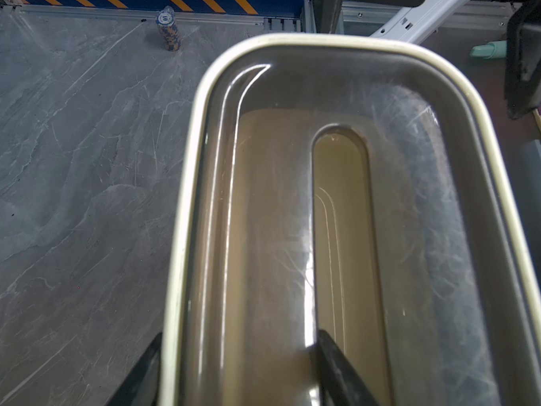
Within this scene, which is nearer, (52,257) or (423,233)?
(423,233)

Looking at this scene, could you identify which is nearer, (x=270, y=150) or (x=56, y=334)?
(x=270, y=150)

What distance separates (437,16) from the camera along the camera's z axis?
38.1 cm

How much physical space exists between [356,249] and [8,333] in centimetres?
55.4

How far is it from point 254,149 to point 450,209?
73 millimetres

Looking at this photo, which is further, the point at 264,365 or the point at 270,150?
the point at 270,150

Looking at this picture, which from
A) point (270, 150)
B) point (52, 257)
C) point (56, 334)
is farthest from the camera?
point (52, 257)

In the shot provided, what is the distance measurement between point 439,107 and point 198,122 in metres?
0.096

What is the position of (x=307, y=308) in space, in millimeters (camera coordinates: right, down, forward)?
(11, 32, 89)

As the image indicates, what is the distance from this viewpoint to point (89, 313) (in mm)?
408

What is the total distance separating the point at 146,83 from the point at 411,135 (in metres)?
0.566

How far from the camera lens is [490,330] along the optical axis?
9.2 cm

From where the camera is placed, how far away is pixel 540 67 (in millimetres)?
137

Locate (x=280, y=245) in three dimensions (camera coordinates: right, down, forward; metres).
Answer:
(0.003, 0.014, 0.093)

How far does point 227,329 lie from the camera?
0.084m

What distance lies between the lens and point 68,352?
39.1 cm

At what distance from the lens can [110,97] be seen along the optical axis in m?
0.512

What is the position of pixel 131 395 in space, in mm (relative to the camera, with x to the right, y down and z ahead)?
(-33, 43, 61)

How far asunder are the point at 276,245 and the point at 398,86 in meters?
0.081

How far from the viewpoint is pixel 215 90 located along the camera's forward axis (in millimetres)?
102

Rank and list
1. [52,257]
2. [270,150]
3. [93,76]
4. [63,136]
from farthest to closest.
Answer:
[93,76], [63,136], [52,257], [270,150]

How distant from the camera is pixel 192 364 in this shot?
0.078 m
